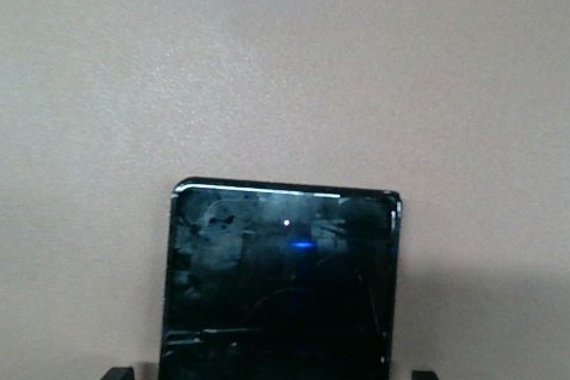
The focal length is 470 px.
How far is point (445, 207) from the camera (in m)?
0.155
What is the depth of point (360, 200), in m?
0.148
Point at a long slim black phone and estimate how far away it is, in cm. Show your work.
Pixel: (282, 306)
Edges: (162, 337), (390, 353)
Span in pixels = √((390 − 162)² + (353 − 337)²) = 229 px
Real span ≈ 7.2 cm
Distance from the camera = focal length × real span ÷ span in pixels = 470 × 7.2 ÷ 229 = 14.8 cm
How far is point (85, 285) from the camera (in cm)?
15.5
